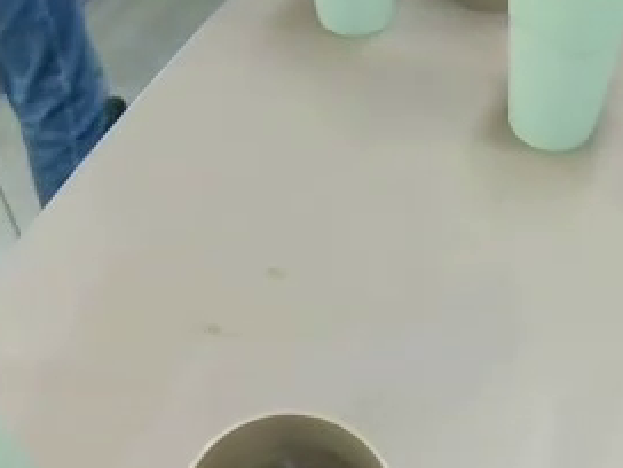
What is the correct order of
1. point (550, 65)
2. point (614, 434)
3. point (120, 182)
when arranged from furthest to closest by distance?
point (120, 182) > point (550, 65) > point (614, 434)

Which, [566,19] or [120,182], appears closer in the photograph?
[566,19]

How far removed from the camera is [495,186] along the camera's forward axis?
57.7cm

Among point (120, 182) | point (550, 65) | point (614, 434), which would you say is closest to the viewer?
point (614, 434)

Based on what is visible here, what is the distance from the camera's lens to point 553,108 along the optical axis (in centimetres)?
55.2

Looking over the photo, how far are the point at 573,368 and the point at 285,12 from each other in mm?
398

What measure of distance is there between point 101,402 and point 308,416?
23.2 cm

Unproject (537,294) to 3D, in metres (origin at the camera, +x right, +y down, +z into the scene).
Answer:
(0.146, 0.039, 0.523)

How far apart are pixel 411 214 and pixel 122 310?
20.8 centimetres

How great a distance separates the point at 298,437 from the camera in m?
0.334

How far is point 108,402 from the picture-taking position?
510mm

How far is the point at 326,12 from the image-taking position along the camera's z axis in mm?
676

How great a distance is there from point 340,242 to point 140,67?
5.150 ft

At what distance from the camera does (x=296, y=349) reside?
0.518 m

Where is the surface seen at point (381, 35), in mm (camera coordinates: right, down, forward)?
(57, -166, 681)

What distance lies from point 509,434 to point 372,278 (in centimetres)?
13.8

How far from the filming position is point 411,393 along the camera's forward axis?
0.493 meters

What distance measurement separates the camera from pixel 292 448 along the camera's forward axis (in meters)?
0.341

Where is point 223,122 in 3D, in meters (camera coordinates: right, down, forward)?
(-0.069, -0.086, 0.640)

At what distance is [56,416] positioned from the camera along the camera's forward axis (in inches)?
19.96

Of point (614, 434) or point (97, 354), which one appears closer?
point (614, 434)

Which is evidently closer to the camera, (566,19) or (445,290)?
(566,19)

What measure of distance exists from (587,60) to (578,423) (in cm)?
22.8
